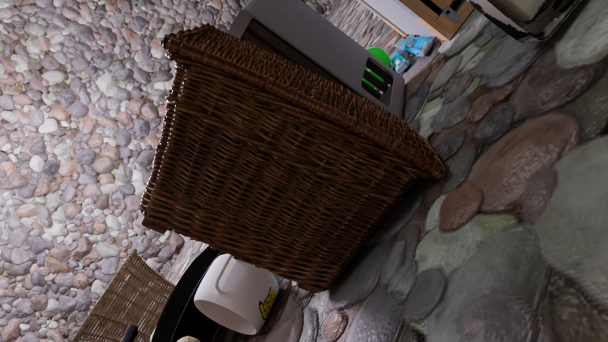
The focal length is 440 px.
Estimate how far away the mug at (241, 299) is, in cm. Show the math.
Endpoints: (202, 279), (270, 309)
Physical size ≈ 9.4 cm
Size in pixels = sqrt((270 - 202)^2 + (309 - 279)^2) = 74 px
Distance = focal length * physical size / size in pixels = 440 * 9.4 / 74 = 55.9 cm
